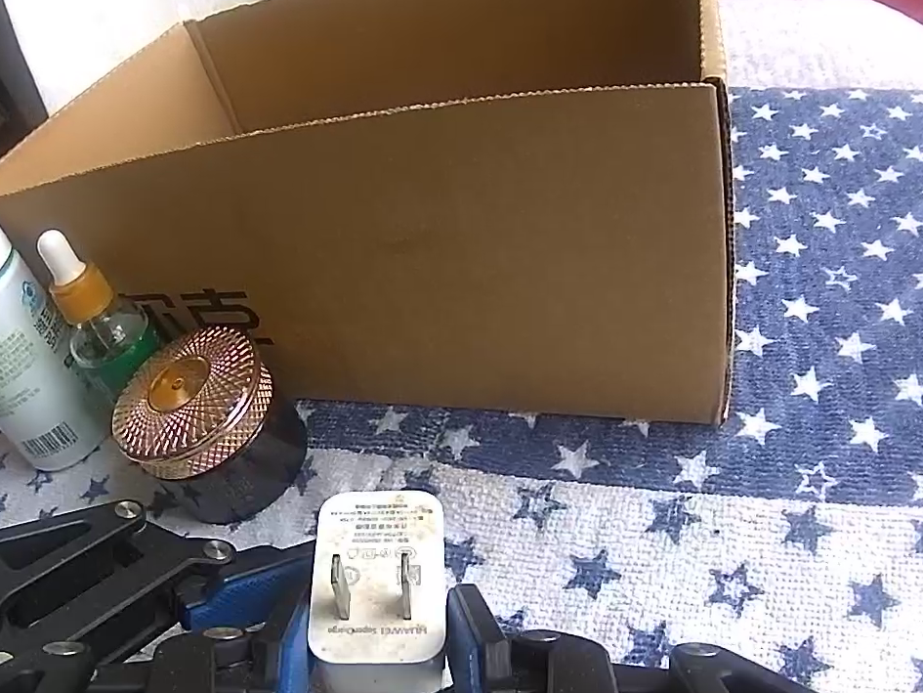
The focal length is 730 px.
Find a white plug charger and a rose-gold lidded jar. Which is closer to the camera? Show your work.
White plug charger: pixel (381, 609), depth ≈ 11.8 cm
Rose-gold lidded jar: pixel (203, 416), depth ≈ 21.8 cm
Compare the depths: 11.8 < 21.8
Answer: white plug charger
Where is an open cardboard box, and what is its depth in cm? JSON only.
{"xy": [438, 231], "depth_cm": 18.9}
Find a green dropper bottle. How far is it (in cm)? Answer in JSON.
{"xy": [101, 328], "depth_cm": 24.8}
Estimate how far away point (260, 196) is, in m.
0.20
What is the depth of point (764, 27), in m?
0.40
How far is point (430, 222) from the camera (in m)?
0.19
